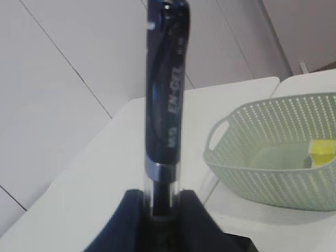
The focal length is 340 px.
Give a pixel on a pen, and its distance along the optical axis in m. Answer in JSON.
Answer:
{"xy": [165, 104], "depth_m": 0.089}

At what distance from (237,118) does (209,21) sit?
99.2 centimetres

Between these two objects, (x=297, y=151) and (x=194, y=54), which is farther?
(x=194, y=54)

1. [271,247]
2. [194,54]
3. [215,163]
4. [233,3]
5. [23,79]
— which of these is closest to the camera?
[271,247]

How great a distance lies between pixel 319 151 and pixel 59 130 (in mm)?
747

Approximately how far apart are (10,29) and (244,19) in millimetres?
1125

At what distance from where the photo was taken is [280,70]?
189.7 cm

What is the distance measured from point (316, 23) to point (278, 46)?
20.1 centimetres

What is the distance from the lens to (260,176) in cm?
44.9

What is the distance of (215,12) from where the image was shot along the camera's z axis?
150.5cm

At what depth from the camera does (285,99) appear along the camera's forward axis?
0.540 metres

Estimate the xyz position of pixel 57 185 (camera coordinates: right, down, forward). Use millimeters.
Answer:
(-310, 168, 942)

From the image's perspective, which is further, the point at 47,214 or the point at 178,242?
the point at 47,214

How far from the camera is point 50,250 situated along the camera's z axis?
70.8 cm

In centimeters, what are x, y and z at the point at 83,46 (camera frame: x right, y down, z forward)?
(-26.5, -25.1, 105.8)

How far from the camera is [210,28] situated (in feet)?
4.854

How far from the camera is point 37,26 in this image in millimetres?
956

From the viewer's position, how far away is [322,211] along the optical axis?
456 mm
